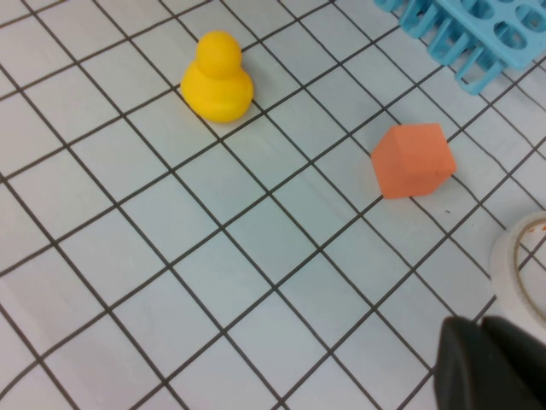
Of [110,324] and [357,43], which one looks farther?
[357,43]

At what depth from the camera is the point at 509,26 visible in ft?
1.285

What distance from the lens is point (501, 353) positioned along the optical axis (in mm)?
94

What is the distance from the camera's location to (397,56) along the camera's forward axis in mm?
421

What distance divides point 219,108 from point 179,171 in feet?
0.166

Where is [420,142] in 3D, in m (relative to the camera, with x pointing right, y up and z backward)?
(0.100, 0.045, -0.336)

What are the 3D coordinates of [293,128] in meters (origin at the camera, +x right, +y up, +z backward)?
(0.020, 0.059, -0.368)

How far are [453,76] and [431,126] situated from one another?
107 mm

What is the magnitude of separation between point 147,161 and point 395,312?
18.4 cm

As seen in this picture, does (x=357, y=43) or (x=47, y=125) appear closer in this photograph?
(x=47, y=125)

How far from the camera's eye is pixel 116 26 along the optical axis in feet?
1.213

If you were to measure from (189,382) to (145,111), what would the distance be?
177 mm

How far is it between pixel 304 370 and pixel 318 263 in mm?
66

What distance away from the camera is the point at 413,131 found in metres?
0.339

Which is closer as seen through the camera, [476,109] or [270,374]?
[270,374]

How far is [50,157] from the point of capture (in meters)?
0.318

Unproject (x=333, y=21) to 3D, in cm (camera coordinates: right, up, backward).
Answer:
(5.4, 15.4, -42.1)

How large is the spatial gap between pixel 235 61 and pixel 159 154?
77mm

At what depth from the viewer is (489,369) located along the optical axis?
88mm

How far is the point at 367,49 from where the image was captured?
1.368 ft

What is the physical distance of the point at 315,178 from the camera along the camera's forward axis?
354mm
